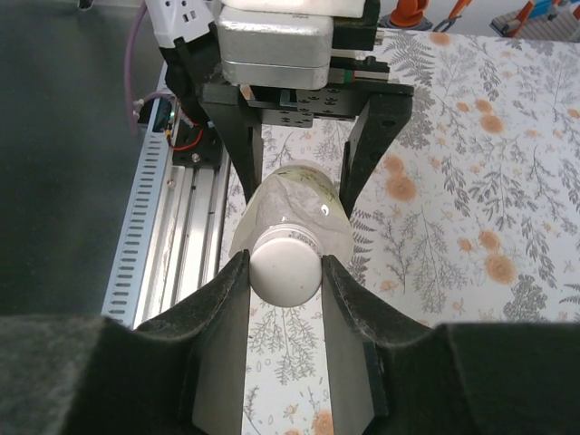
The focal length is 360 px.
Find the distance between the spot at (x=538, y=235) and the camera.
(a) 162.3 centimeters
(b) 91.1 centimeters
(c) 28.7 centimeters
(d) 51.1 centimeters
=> d
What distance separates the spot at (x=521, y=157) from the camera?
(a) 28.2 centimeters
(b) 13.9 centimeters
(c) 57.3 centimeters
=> c
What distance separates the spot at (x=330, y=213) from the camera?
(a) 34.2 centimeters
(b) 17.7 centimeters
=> b
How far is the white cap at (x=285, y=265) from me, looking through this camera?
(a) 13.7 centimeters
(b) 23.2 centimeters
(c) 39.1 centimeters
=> a
